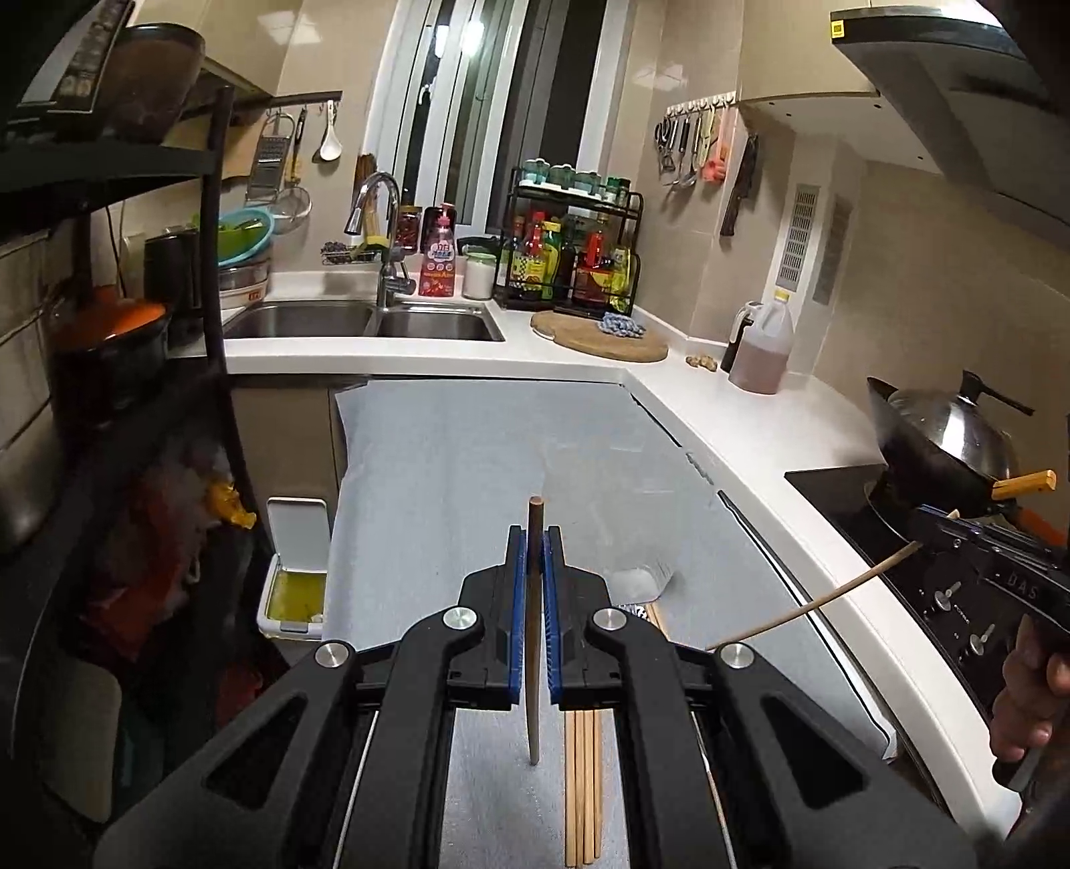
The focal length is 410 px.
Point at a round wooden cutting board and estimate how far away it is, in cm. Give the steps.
Position in the image: (577, 333)
Edge pixels: (531, 325), (668, 352)
Span in the image = sqrt((668 - 531)^2 + (352 - 325)^2) = 140 px
Real span: about 33.3 cm
Depth = focal length * real span / span in the image = 410 * 33.3 / 140 = 97.5 cm
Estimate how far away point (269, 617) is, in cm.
68.3
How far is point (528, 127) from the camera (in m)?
1.065
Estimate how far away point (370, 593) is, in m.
0.336
